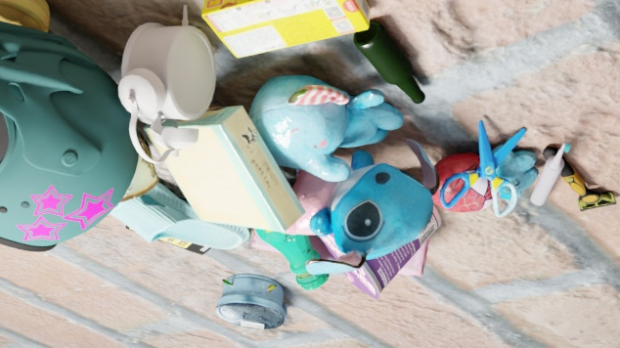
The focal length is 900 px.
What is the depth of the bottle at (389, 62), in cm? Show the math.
Opposite edges: (363, 30), (422, 101)
Real size across the view: about 9.6 cm
Size in the image = sqrt((422 - 363)^2 + (101 - 30)^2) = 92 px
Depth = focal length * real size / size in the image = 900 * 9.6 / 92 = 93.9 cm
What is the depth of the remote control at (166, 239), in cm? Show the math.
Opposite edges: (130, 230), (210, 249)
Real size across the view: about 12.5 cm
Size in the image = sqrt((210 - 130)^2 + (249 - 230)^2) = 82 px
Depth = focal length * real size / size in the image = 900 * 12.5 / 82 = 137.2 cm
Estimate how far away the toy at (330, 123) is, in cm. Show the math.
Opposite edges: (253, 97), (399, 127)
Real size across the view: about 16.5 cm
Size in the image = sqrt((399 - 253)^2 + (127 - 97)^2) = 149 px
Depth = focal length * real size / size in the image = 900 * 16.5 / 149 = 99.7 cm
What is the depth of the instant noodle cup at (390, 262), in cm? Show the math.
Opposite edges: (327, 251), (441, 221)
Real size across the view: about 14.8 cm
Size in the image = sqrt((441 - 327)^2 + (251 - 221)^2) = 118 px
Depth = focal length * real size / size in the image = 900 * 14.8 / 118 = 112.9 cm
